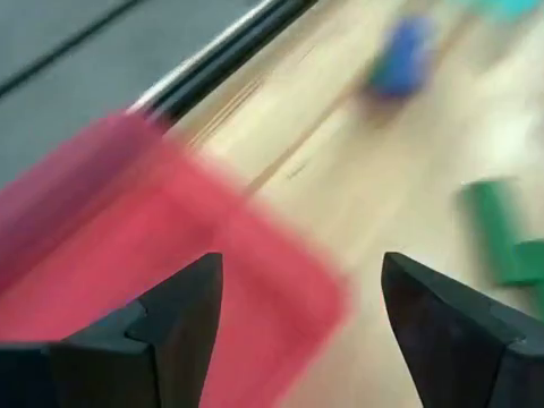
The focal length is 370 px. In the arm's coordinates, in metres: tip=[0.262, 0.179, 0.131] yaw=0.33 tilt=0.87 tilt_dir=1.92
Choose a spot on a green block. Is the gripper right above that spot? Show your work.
Green block: pixel (486, 194)
Spot straight below the gripper: (298, 347)
Error right in the picture ≈ 0.135 m
Error up in the picture ≈ 0.097 m
Picture right, in the arm's axes = (cos(yaw), sin(yaw)) = (cos(0.33), sin(0.33)) = (0.946, 0.324)
Picture up, in the arm's axes = (-sin(yaw), cos(yaw)) = (-0.324, 0.946)
Move = error right * picture right + error up * picture up = 0.135 * (0.946, 0.324) + 0.097 * (-0.324, 0.946) = (0.096, 0.136) m
Target = tip + move = (0.262, 0.179) + (0.096, 0.136) = (0.358, 0.315) m
Distance to move = sqrt(0.096^2 + 0.136^2) = 0.166 m
Lined up (within 0.02 m)? 0.166 >= 0.02, so no
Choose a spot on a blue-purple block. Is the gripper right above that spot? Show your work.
Blue-purple block: pixel (400, 73)
Spot straight below the gripper: (298, 347)
Error right in the picture ≈ 0.081 m
Error up in the picture ≈ 0.181 m
Picture right, in the arm's axes = (cos(yaw), sin(yaw)) = (cos(0.33), sin(0.33)) = (0.946, 0.324)
Picture up, in the arm's axes = (-sin(yaw), cos(yaw)) = (-0.324, 0.946)
Move = error right * picture right + error up * picture up = 0.081 * (0.946, 0.324) + 0.181 * (-0.324, 0.946) = (0.018, 0.197) m
Target = tip + move = (0.262, 0.179) + (0.018, 0.197) = (0.280, 0.376) m
Distance to move = sqrt(0.018^2 + 0.197^2) = 0.198 m
Lined up (within 0.02 m)? 0.198 >= 0.02, so no
